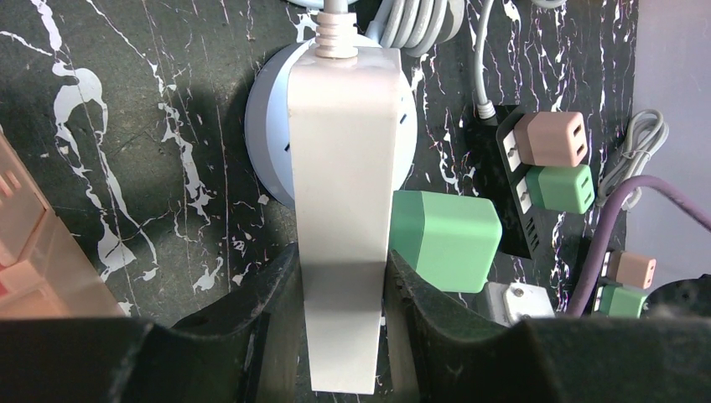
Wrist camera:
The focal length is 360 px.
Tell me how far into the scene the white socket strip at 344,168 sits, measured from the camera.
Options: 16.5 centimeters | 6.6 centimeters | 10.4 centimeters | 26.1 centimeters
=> 10.4 centimeters
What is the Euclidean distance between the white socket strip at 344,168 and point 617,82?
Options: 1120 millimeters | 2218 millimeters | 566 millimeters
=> 566 millimeters
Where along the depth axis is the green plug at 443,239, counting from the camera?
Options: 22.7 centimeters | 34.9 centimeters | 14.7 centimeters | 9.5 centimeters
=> 14.7 centimeters
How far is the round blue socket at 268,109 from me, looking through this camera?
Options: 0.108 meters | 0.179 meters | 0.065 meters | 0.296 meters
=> 0.179 meters
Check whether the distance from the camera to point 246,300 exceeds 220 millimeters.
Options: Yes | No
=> No
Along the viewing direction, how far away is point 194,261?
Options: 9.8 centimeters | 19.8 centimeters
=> 19.8 centimeters
